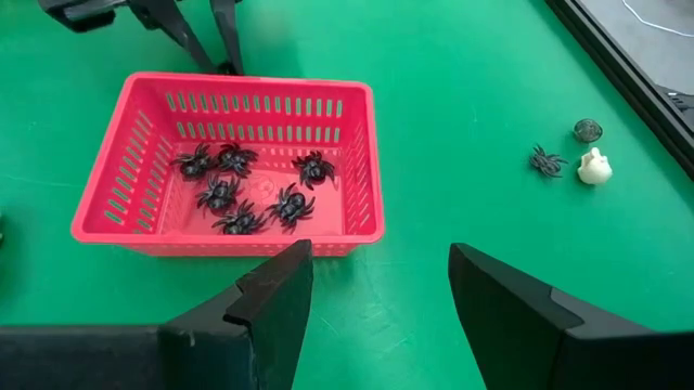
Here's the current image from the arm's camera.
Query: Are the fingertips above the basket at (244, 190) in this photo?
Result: no
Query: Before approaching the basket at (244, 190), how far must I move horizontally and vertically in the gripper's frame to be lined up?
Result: left by 8.6 cm and down by 2.8 cm
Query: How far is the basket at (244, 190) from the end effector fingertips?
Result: 16.6 cm
